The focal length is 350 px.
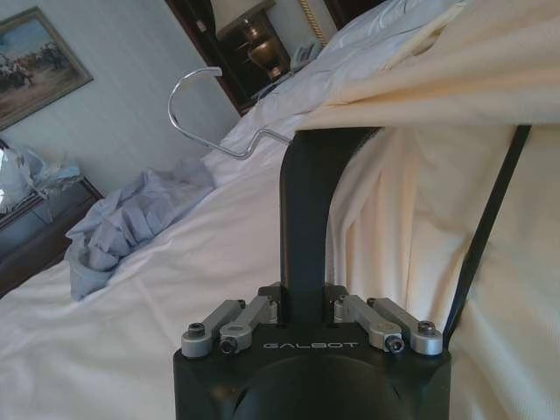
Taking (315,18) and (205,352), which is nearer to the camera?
(205,352)

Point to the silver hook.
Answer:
(171, 115)

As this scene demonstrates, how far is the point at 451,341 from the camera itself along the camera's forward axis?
0.20 m

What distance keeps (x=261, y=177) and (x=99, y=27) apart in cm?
289.8

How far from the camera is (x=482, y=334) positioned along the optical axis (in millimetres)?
189

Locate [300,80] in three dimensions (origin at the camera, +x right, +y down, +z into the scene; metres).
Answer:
(0.066, -0.460, 1.178)

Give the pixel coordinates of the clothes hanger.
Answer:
(302,220)

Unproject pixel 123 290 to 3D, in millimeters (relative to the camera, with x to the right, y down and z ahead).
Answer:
(-267, 128, 584)

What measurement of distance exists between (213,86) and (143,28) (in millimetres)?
743

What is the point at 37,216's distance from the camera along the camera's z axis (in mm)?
2267

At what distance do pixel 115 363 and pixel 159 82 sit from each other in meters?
3.09

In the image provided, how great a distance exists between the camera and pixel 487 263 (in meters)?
0.21

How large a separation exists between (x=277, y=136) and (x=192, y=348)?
30.58 inches

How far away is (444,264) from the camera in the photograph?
0.23m

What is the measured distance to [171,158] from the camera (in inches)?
123.34

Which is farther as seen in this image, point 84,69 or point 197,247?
point 84,69

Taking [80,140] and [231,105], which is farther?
[231,105]

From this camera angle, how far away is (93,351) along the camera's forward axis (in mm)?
446

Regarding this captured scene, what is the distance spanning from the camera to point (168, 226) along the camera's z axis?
803 mm
